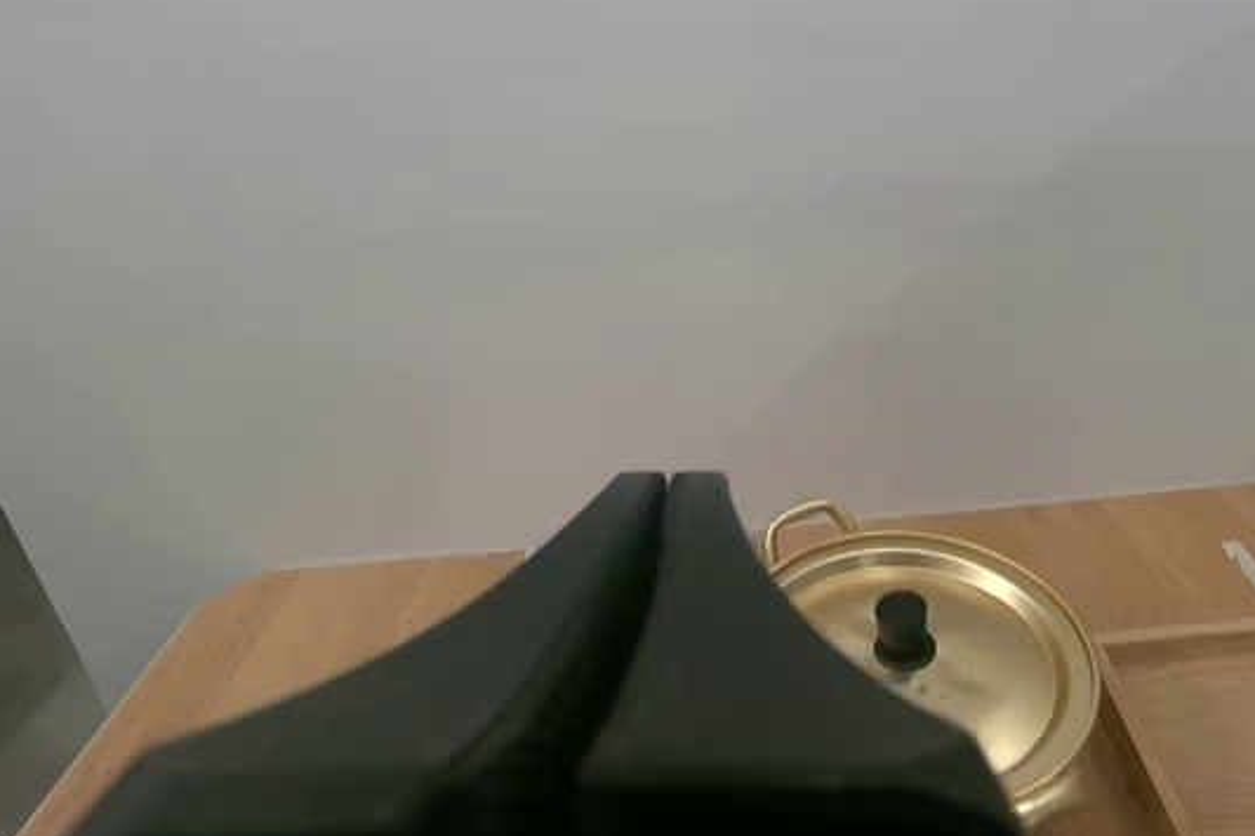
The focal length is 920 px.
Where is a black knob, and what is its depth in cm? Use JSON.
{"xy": [905, 644], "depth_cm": 39.9}
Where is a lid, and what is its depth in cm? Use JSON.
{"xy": [957, 627], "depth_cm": 42.7}
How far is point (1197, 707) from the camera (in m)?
0.450
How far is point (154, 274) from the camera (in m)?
0.535
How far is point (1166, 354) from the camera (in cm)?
59.0
